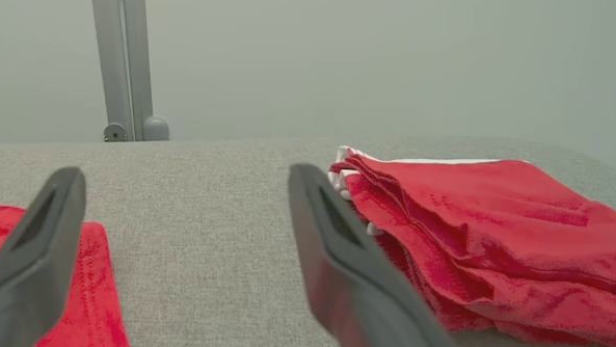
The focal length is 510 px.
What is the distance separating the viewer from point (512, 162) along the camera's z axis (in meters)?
0.405

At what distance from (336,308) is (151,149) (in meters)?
0.381

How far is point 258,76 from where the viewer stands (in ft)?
2.520

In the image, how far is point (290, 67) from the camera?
771mm

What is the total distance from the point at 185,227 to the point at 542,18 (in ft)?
2.209

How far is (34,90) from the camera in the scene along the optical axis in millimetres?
699

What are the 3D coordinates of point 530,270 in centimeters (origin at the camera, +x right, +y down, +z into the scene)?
(9.6, 4.3, 26.5)

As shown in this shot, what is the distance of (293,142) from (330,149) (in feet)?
0.112

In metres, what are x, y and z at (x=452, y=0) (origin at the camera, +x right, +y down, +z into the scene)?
(0.194, -0.241, 0.769)

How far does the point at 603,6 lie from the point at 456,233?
0.694 metres

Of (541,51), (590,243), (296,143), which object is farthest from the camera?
(541,51)

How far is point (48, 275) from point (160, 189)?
0.300 metres

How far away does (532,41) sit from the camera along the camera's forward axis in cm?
82.2

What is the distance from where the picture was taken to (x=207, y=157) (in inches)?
16.89

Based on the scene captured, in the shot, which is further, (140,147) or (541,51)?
(541,51)

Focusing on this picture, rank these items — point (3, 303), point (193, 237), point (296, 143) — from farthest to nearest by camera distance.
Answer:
point (296, 143) → point (193, 237) → point (3, 303)

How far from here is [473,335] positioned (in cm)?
28.6

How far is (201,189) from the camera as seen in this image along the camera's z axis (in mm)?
375

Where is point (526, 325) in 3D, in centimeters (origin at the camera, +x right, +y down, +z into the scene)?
(10.0, 7.2, 28.1)

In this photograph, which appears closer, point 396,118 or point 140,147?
point 140,147

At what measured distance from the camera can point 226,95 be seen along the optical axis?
30.48 inches

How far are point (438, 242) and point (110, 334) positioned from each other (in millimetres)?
164

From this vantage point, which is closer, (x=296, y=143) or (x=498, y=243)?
(x=498, y=243)
